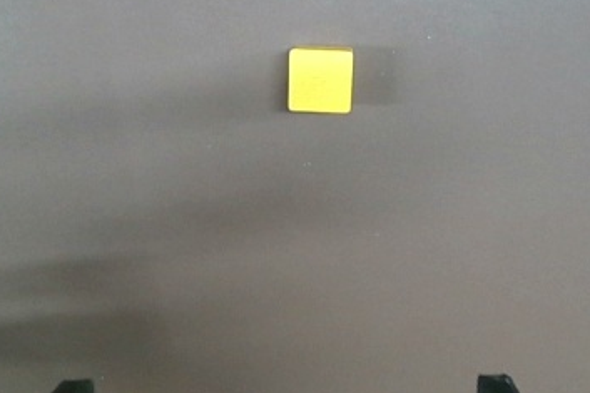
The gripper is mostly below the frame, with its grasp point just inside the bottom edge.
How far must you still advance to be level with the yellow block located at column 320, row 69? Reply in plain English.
The axial distance from the jaws to the yellow block located at column 320, row 69 is 36.4 centimeters.
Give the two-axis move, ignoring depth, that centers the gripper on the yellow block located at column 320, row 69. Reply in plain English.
To center the yellow block located at column 320, row 69 on the tool axis, the gripper moves 0.6 centimeters right and 8.3 centimeters up.
